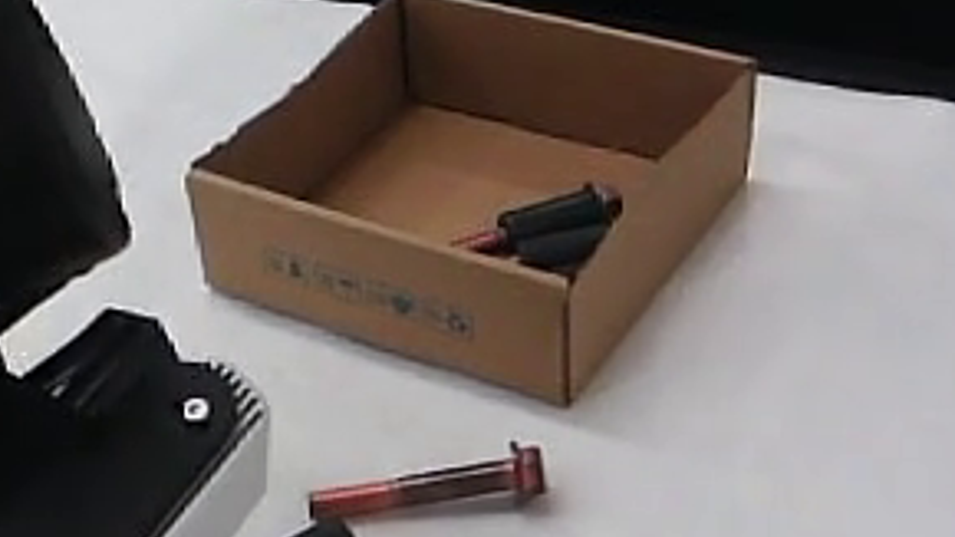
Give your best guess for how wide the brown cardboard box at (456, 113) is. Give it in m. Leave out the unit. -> 0.16
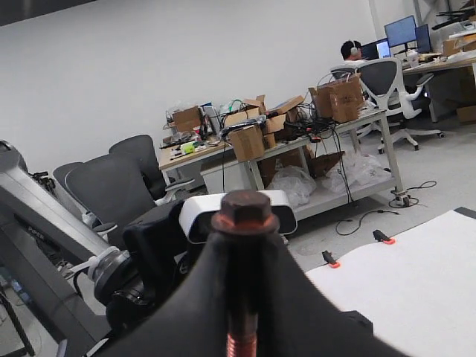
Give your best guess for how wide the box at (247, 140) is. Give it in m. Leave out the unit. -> 0.18
